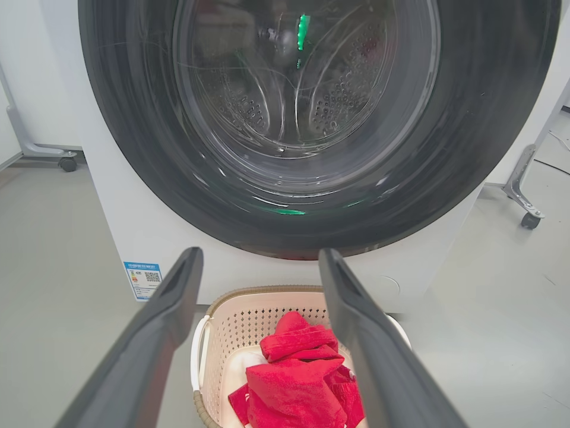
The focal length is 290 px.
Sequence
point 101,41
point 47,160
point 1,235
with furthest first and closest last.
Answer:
point 47,160
point 1,235
point 101,41

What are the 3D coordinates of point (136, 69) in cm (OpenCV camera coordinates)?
(-17.4, -17.0, 32.6)

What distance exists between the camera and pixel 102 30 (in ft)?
0.941

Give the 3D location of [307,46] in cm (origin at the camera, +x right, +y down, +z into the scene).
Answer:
(2.8, -20.4, 35.0)

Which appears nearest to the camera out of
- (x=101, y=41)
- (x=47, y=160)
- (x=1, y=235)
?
(x=101, y=41)

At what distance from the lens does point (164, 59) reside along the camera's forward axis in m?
0.336

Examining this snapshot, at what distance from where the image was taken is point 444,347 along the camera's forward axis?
0.587 meters

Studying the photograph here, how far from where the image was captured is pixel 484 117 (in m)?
0.324

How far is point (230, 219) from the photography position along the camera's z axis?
433 mm

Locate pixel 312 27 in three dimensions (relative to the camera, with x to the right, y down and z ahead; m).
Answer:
(0.032, -0.218, 0.336)

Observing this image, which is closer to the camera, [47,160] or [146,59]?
[146,59]

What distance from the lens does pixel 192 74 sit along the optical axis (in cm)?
36.1

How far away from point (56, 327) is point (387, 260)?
61.7 cm

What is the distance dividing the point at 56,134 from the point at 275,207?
942 mm

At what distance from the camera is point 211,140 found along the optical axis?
1.339ft

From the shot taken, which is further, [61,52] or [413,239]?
[413,239]

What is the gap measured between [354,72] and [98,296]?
0.616 meters

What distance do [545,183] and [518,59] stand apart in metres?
1.367

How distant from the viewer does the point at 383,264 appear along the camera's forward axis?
530 mm

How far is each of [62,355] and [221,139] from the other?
1.508ft

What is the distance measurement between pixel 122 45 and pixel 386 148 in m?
0.339

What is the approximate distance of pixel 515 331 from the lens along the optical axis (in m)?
0.640

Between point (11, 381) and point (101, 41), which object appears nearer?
point (101, 41)
